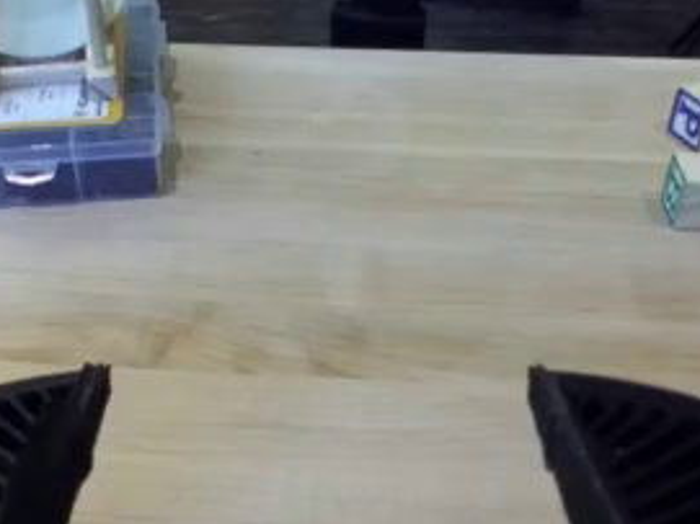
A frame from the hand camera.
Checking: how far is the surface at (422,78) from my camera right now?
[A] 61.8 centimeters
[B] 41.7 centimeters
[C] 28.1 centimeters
A
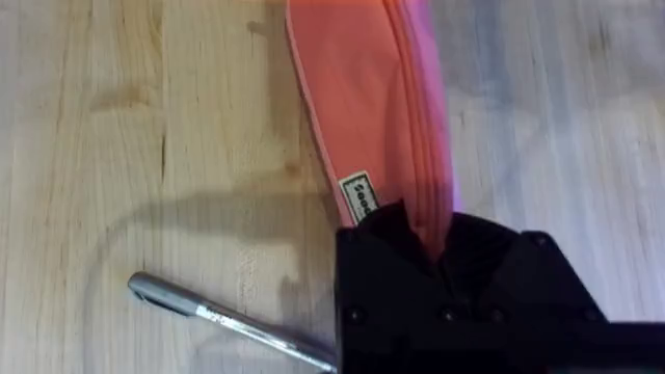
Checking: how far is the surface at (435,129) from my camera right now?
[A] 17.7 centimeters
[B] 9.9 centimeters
A
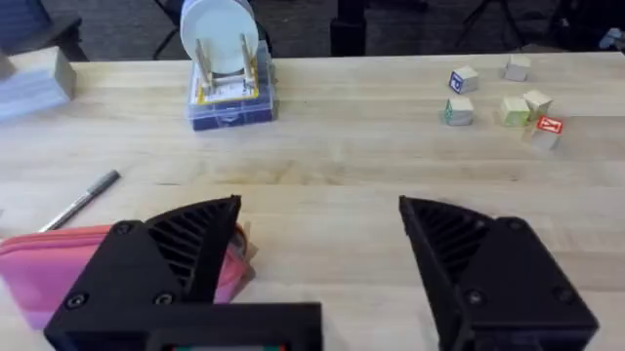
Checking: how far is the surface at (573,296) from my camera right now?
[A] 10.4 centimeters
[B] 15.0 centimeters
A
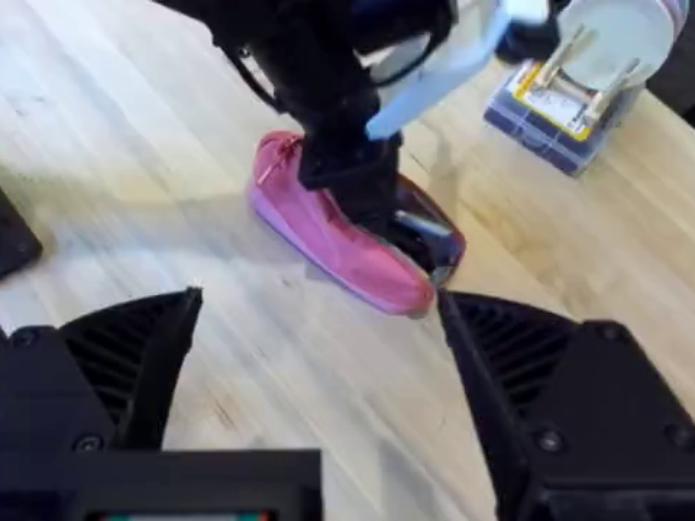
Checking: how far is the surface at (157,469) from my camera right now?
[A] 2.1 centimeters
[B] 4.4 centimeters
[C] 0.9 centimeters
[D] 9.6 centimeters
D
